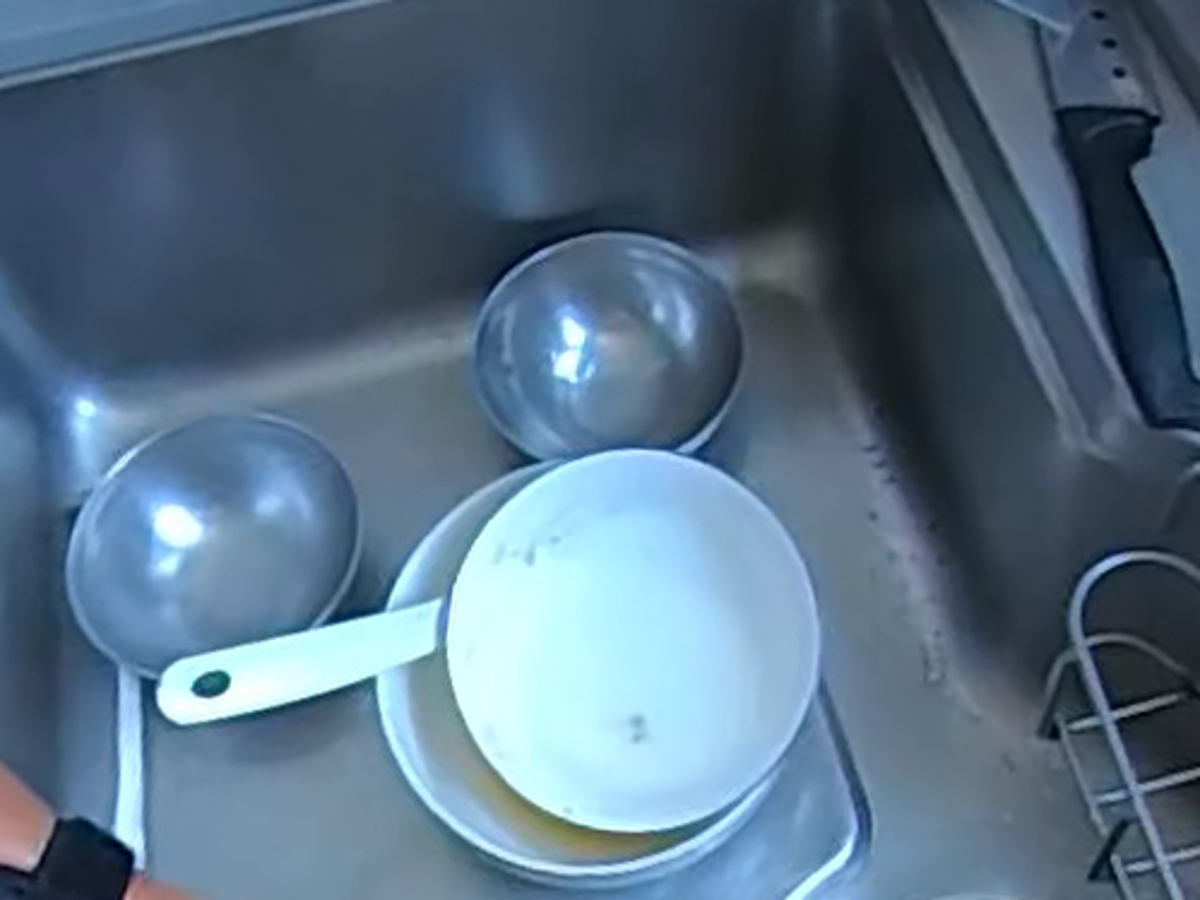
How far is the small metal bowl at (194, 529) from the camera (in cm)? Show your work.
Endpoints: (68, 543), (361, 543)
Actual size ≈ 11.6 cm
Size in pixels = 361 − 68 = 293 px
Focal length ≈ 1600 px
Depth = focal length × actual size / size in pixels = 1600 × 11.6 / 293 = 63.3 cm
